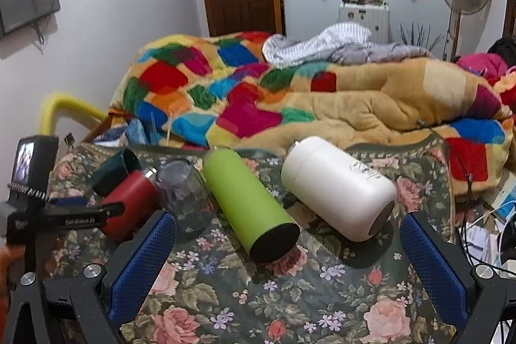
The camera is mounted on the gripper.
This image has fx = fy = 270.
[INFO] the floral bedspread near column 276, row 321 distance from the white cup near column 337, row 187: 16.5 centimeters
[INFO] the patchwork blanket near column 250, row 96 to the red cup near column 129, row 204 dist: 51.0 centimeters
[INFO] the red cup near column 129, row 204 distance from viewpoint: 33.0 centimeters
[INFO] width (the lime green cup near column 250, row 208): 6.3 centimeters
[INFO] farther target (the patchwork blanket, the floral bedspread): The patchwork blanket
